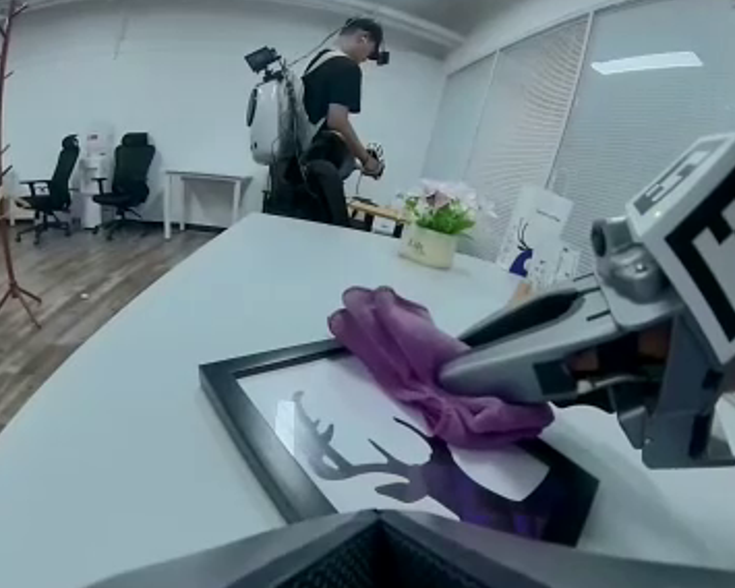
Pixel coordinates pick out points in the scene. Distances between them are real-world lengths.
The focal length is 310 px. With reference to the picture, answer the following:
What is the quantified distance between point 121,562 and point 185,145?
14.359 feet

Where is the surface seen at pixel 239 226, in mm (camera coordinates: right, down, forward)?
(-285, -156, 683)

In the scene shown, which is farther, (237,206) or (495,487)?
(237,206)

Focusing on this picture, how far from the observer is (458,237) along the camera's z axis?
0.717 m

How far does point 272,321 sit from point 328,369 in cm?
9.7

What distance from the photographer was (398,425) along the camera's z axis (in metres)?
0.169

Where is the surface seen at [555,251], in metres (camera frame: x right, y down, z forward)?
(0.332, -0.085, 0.512)

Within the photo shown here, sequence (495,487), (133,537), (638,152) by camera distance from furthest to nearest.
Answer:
(638,152)
(495,487)
(133,537)

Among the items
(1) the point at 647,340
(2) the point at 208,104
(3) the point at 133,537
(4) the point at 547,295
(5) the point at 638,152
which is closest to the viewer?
(3) the point at 133,537

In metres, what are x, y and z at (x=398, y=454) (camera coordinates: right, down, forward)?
(0.016, 0.083, 0.147)

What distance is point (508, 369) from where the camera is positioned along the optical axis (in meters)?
0.145

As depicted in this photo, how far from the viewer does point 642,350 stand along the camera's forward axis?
0.115m

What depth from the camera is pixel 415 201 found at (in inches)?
27.01

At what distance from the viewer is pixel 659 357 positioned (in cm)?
11.2

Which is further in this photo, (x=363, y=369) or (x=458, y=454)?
(x=363, y=369)

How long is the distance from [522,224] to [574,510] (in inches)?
39.69

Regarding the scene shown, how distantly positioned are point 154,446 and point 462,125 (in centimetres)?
353.6

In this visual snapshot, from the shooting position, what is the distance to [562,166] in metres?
1.686

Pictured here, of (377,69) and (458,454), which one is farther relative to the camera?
(377,69)

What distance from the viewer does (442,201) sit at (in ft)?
2.145

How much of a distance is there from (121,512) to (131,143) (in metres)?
4.624

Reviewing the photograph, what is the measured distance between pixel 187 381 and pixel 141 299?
152 mm

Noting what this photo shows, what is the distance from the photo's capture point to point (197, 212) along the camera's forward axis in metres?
3.707
